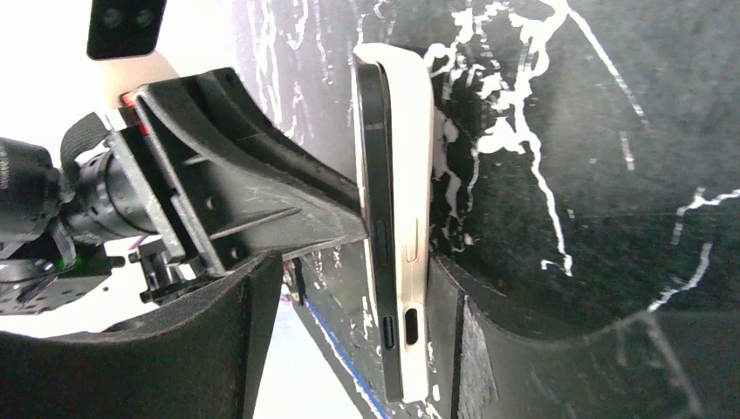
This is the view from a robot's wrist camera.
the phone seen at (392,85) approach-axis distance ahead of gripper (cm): 2.8
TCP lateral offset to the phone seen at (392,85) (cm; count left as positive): -1.5
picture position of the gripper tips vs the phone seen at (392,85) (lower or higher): lower
